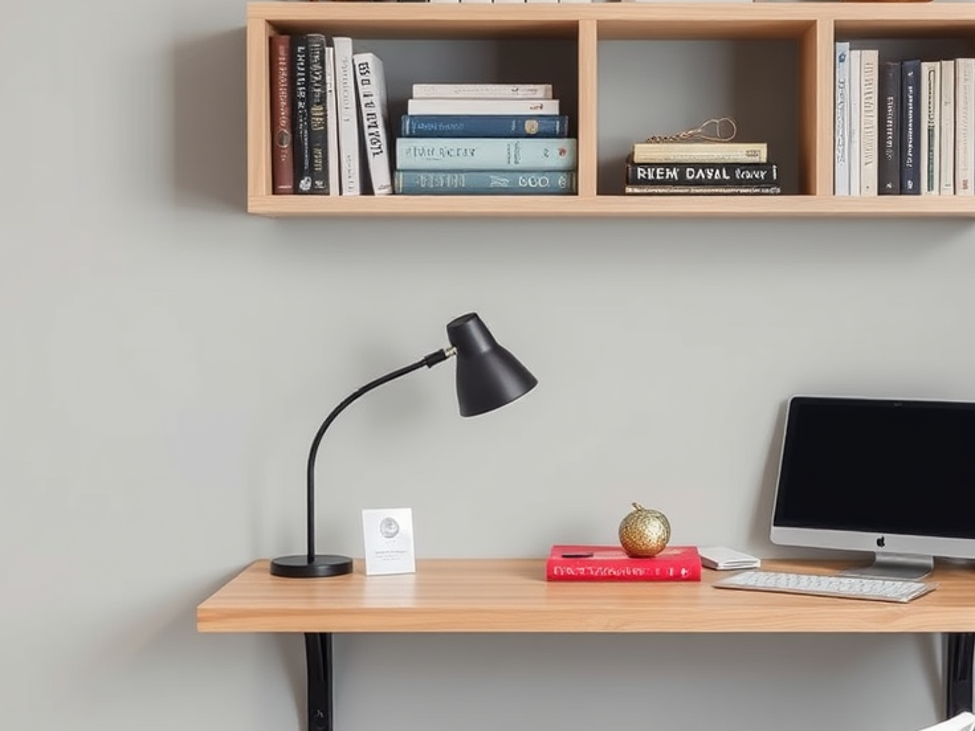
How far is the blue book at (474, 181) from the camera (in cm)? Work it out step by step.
Endpoints: (394, 183), (576, 183)
Actual size ≈ 25.6 cm
Size in the image = 576 − 394 = 182 px
Focal length ≈ 1600 px
Distance = focal length × actual size / size in the image = 1600 × 25.6 / 182 = 225.1 cm
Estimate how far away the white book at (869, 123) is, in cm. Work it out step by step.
Endpoints: (869, 50), (869, 195)
Actual size ≈ 20.5 cm
Size in the image = 195 − 50 = 145 px
Distance = focal length × actual size / size in the image = 1600 × 20.5 / 145 = 226.2 cm
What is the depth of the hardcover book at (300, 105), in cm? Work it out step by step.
Endpoints: (298, 35), (303, 194)
Actual size ≈ 22.3 cm
Size in the image = √((303 − 298)² + (194 − 35)²) = 159 px
Distance = focal length × actual size / size in the image = 1600 × 22.3 / 159 = 224.4 cm
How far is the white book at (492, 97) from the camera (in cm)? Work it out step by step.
Endpoints: (410, 98), (557, 99)
Actual size ≈ 21.1 cm
Size in the image = √((557 − 410)² + (99 − 98)²) = 147 px
Distance = focal length × actual size / size in the image = 1600 × 21.1 / 147 = 229.7 cm
